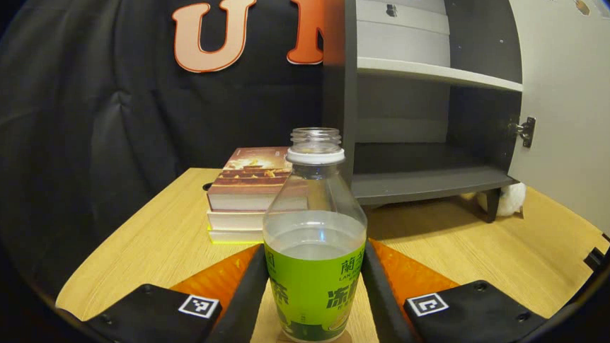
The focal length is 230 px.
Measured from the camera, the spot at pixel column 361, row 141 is 55.3 cm away.
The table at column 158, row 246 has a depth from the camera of 35.8 cm.
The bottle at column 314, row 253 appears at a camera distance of 10.9 cm.
